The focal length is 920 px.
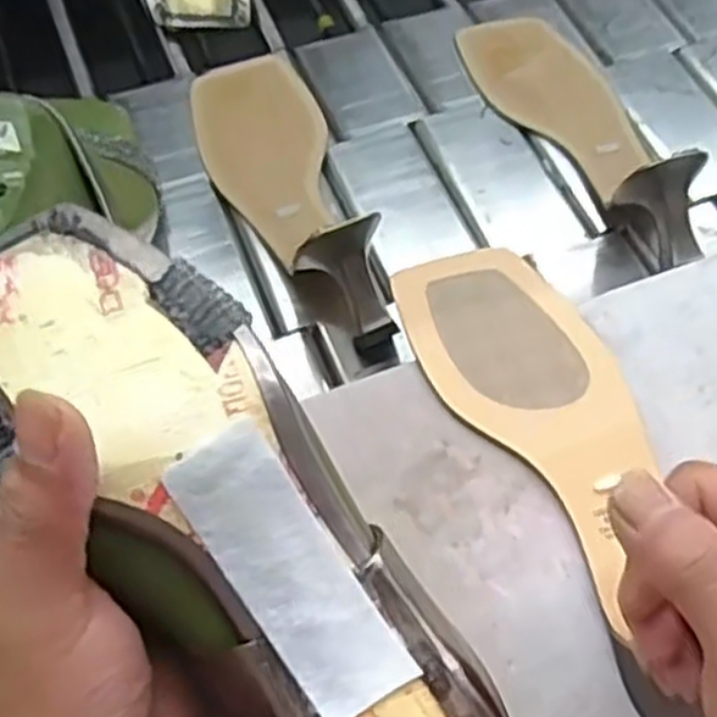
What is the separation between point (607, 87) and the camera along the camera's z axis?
60.0 centimetres

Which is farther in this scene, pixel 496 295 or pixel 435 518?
pixel 496 295

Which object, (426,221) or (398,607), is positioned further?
(426,221)

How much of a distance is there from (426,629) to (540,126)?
39.9 cm

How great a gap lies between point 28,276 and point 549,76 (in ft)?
1.32

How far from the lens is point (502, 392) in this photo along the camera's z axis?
40.3 centimetres

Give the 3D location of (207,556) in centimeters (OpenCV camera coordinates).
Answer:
(-4.1, 5.5, 25.0)

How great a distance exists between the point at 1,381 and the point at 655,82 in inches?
19.15

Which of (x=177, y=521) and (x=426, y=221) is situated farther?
(x=426, y=221)

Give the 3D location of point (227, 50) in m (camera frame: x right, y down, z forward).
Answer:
(-0.088, -0.209, 0.644)

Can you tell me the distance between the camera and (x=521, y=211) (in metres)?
0.55

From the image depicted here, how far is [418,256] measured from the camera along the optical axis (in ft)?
1.74

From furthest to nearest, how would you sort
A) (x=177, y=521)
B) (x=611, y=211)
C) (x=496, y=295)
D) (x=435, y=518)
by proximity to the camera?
(x=611, y=211) → (x=496, y=295) → (x=435, y=518) → (x=177, y=521)

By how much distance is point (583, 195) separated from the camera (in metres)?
0.55

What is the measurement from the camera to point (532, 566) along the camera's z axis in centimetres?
36.2

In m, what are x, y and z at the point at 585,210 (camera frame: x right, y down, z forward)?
(0.135, -0.087, 0.543)

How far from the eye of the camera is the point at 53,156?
407 millimetres

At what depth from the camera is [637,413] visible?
395 millimetres

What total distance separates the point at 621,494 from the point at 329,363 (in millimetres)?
242

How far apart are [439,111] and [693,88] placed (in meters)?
0.17

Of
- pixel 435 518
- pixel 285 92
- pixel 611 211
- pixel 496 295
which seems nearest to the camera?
pixel 435 518

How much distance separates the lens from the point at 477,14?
2.142ft

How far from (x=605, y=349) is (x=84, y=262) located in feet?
0.77
